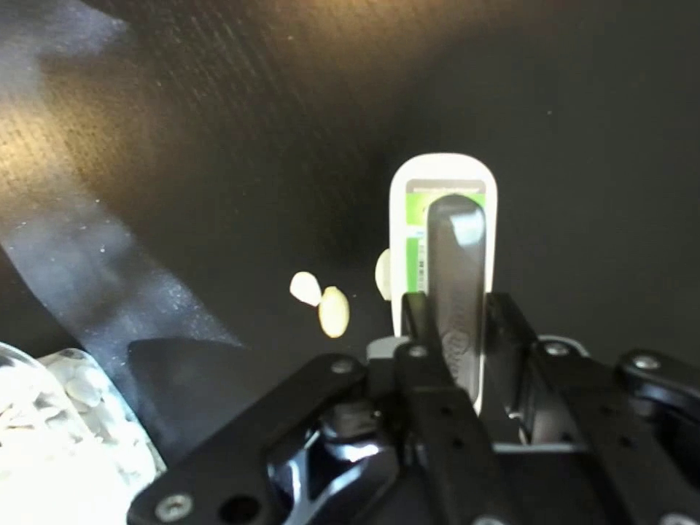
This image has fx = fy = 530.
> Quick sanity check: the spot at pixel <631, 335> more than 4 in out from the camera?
Yes.
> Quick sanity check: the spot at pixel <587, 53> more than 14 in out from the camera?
No.
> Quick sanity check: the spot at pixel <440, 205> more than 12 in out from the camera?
No.
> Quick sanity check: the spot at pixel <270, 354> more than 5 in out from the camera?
Yes.
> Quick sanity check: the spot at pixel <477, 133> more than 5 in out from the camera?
Yes.
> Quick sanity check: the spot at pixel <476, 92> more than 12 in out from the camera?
No.
